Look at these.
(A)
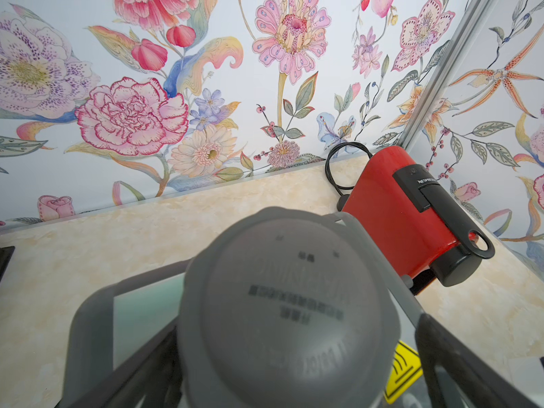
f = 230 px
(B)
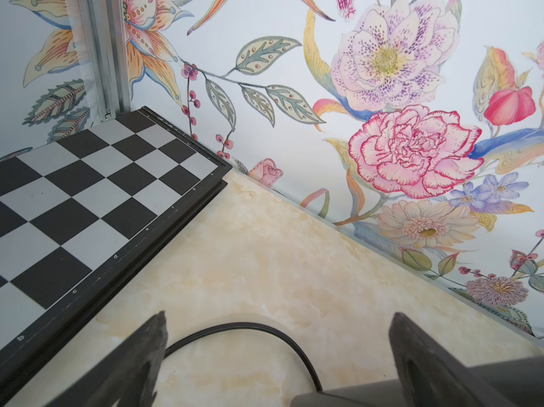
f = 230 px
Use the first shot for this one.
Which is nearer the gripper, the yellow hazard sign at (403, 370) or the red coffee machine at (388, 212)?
The yellow hazard sign

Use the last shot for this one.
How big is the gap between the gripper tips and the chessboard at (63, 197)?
24.8 centimetres

